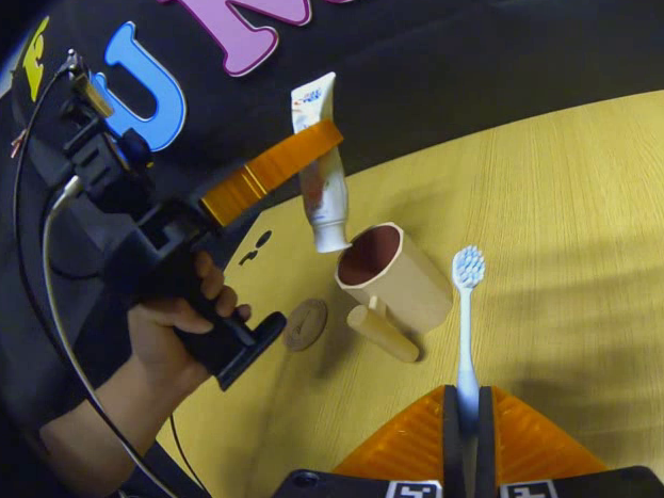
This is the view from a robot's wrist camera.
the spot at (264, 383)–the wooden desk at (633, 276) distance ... 48 cm
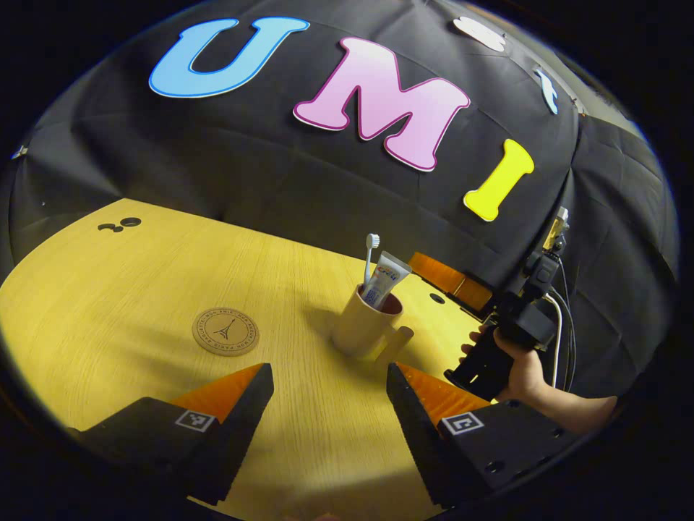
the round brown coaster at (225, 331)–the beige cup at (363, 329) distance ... 18 cm
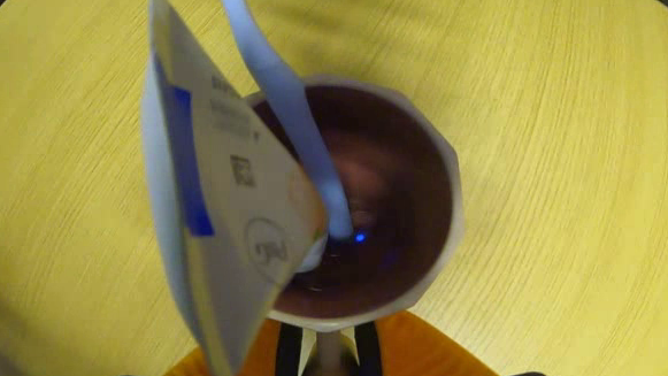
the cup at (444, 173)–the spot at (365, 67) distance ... 13 cm
